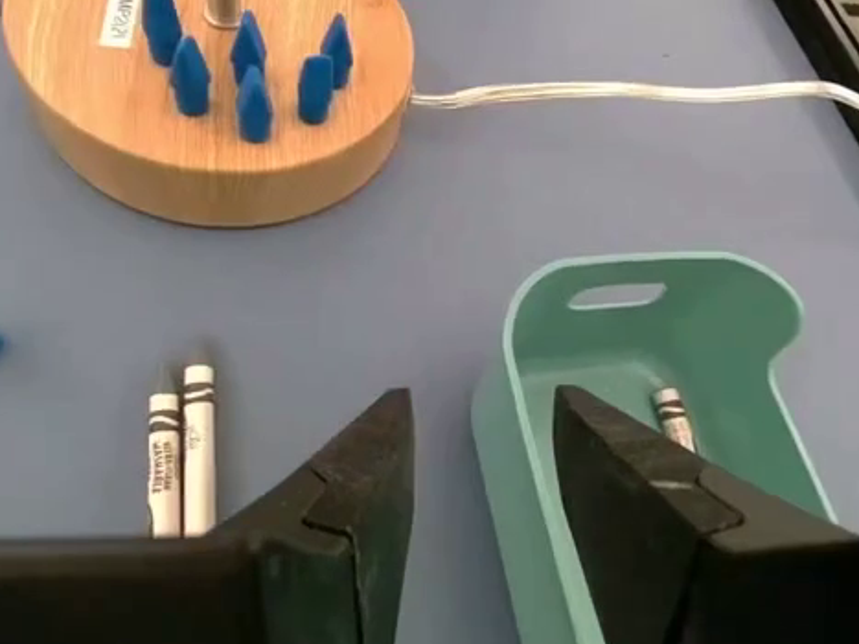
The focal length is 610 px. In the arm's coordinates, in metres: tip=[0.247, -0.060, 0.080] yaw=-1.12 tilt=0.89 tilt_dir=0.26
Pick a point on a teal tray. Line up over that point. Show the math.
Teal tray: pixel (641, 400)
Going straight down, the gripper lands at: (393, 524)
Offset right in the image ≈ 0.092 m
Offset up in the image ≈ 0.047 m
Image right, in the arm's axes = (cos(yaw), sin(yaw)) = (cos(-1.12), sin(-1.12)) = (0.436, -0.900)
Image up, in the arm's axes = (-sin(yaw), cos(yaw)) = (0.900, 0.436)
Move = offset right × image right + offset up × image up = 0.092 × (0.436, -0.900) + 0.047 × (0.900, 0.436) = (0.082, -0.062) m
Target = tip + move = (0.247, -0.060) + (0.082, -0.062) = (0.329, -0.122) m
Length of the move = √(0.082² + (-0.062)²) = 0.103 m
Lined up to begin with (within 0.02 m)? 0.103 ≥ 0.02, so no
